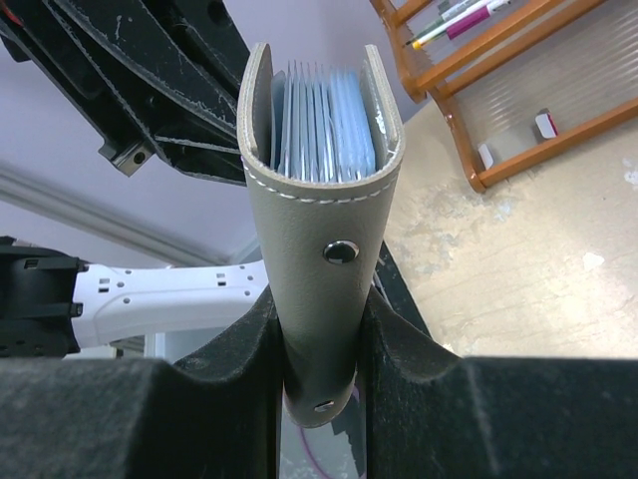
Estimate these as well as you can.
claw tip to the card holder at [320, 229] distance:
8.0 cm
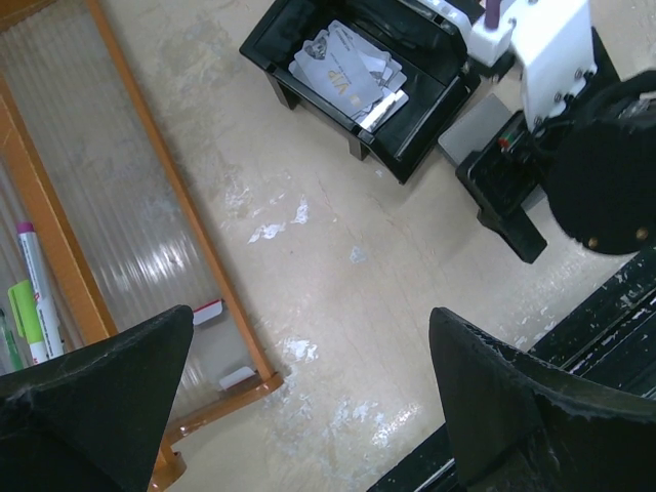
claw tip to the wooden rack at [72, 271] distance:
19.5 cm
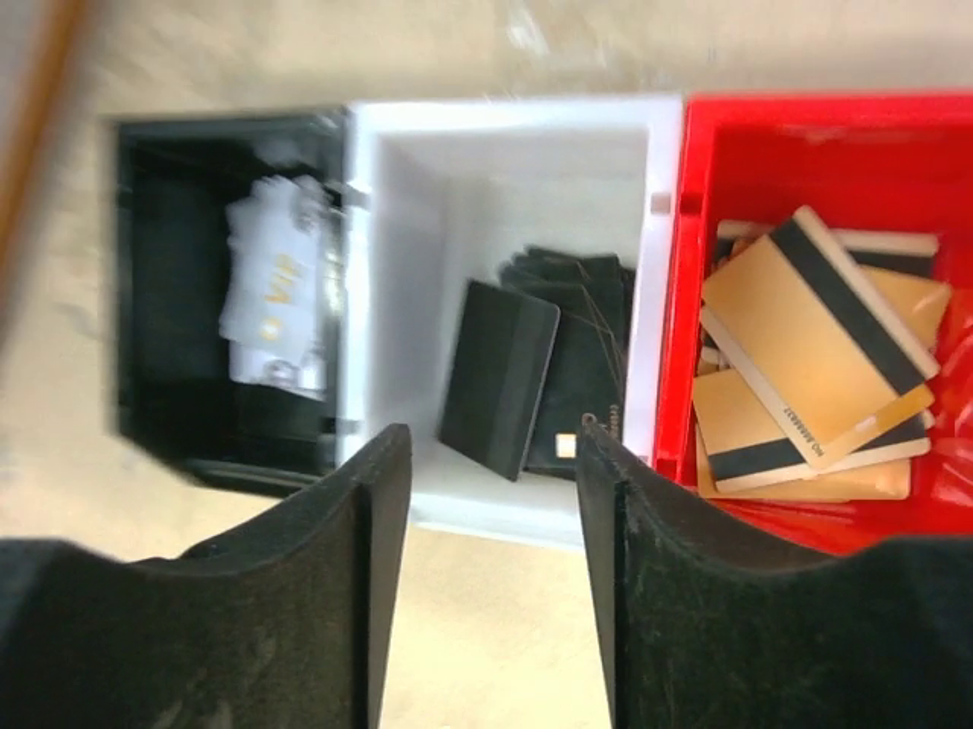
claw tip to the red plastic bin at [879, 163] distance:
17.1 cm
